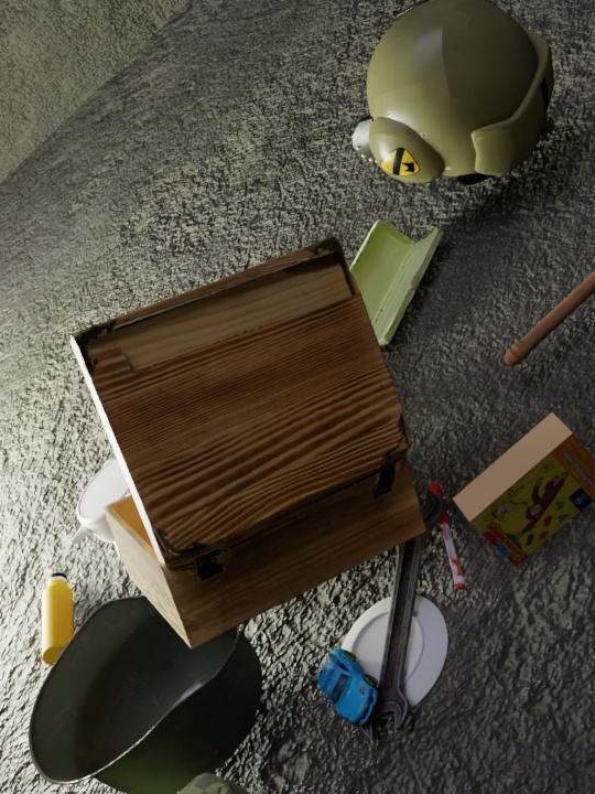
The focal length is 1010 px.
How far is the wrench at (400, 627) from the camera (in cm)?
103.1
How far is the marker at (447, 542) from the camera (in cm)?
106.6
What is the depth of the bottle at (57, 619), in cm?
140.6
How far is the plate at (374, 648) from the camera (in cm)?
102.5
